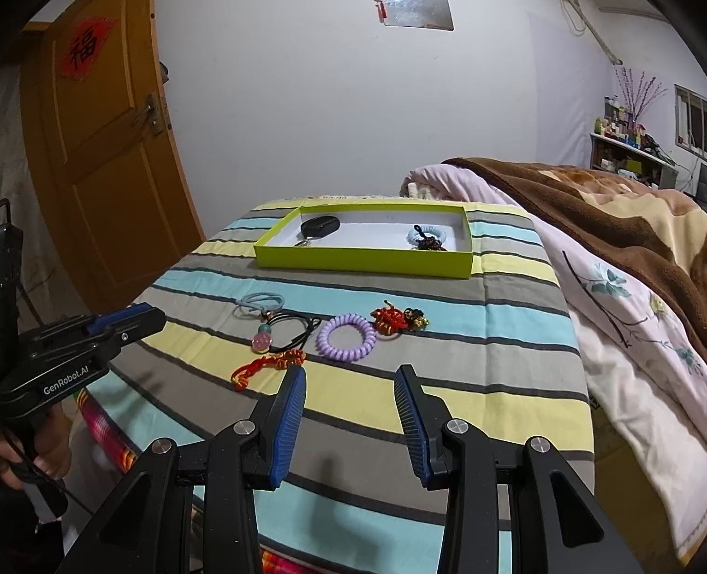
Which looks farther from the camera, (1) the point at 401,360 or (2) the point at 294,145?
(2) the point at 294,145

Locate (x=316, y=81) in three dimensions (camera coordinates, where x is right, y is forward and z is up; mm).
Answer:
(-169, 1089, 985)

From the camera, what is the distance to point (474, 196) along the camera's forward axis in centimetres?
60.5

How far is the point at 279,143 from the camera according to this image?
48.71 inches

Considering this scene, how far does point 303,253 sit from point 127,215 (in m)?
1.164

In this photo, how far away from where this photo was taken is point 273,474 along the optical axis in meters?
0.062

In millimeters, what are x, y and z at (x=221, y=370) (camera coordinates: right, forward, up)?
(-123, 236, -76)

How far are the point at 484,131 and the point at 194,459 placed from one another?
70.41 inches

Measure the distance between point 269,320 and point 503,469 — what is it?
10.17 inches

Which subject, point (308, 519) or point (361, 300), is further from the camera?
point (361, 300)

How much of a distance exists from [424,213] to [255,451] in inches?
16.34

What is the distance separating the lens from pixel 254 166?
127.6 centimetres

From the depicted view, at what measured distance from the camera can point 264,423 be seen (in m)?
0.079

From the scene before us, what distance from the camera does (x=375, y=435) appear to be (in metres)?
0.174

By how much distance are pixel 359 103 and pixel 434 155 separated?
0.494 m

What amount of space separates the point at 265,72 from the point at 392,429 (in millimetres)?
1464

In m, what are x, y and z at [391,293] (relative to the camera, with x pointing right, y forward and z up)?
(0.041, 0.300, -0.007)

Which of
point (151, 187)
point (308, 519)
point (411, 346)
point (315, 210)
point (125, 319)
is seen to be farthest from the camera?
point (151, 187)

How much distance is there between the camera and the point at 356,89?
1.139 meters

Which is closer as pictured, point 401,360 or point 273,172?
point 401,360

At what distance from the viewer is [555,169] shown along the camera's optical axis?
72.4 cm

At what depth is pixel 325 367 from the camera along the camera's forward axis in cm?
23.0

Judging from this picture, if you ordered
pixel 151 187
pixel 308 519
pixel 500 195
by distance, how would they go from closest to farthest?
pixel 308 519 < pixel 500 195 < pixel 151 187
